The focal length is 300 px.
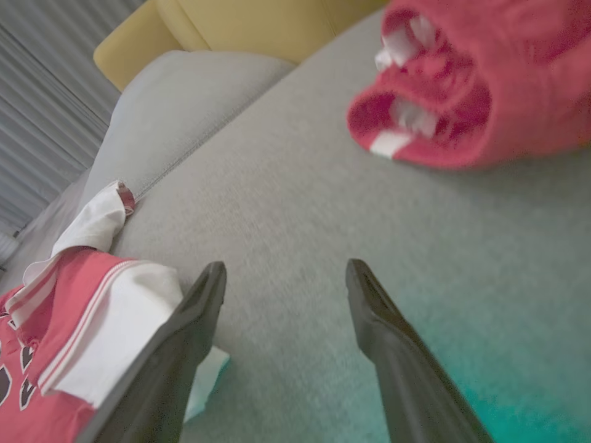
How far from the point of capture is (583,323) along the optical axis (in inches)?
3.11

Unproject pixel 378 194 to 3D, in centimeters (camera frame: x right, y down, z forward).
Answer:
(3.8, -1.2, 14.4)

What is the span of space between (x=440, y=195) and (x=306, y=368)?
0.087 meters

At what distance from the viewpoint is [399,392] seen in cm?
6.5

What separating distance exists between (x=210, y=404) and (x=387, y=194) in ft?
0.384

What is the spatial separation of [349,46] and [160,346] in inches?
12.26

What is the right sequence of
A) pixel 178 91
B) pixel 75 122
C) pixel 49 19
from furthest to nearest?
pixel 75 122 → pixel 49 19 → pixel 178 91

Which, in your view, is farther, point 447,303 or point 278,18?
point 278,18

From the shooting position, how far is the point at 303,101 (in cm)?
25.7

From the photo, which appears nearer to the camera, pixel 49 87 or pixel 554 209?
pixel 554 209

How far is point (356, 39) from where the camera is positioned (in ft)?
1.003

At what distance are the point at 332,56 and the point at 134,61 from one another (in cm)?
253.3

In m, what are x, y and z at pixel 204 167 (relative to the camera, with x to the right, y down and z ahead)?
(-0.083, -0.049, 0.275)

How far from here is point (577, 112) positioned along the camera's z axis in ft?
0.296

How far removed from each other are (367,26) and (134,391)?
0.366 metres

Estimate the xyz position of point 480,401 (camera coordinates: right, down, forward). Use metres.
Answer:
(0.050, 0.049, 0.079)

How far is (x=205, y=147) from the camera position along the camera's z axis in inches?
12.58

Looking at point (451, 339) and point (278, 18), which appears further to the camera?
point (278, 18)

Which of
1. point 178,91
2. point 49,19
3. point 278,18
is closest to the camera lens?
point 278,18

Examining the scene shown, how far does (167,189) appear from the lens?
0.287 metres

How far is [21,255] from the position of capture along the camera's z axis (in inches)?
93.78

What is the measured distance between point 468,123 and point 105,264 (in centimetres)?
20.0

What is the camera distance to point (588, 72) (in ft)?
0.279
